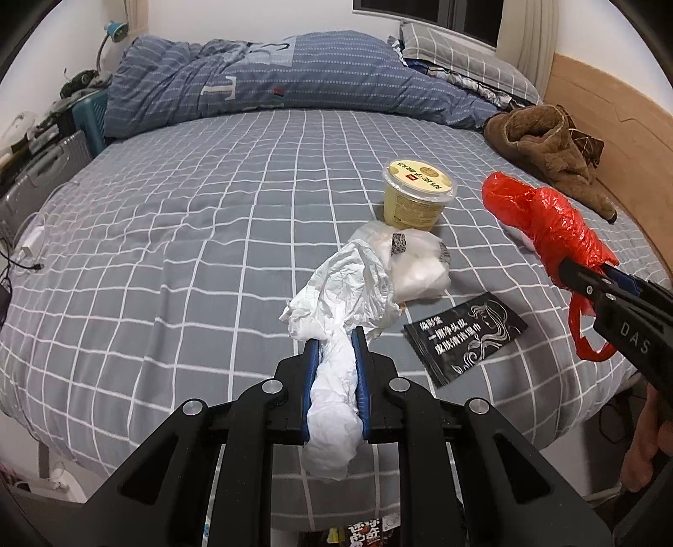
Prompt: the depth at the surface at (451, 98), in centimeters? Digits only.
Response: 69.6

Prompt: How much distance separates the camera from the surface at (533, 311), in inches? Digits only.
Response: 8.5

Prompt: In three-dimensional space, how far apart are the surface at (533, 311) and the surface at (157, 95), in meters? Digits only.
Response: 1.088

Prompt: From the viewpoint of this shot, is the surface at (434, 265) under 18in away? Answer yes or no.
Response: yes

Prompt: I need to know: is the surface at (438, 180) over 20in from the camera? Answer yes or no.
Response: no

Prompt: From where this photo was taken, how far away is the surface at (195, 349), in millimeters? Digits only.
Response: 176

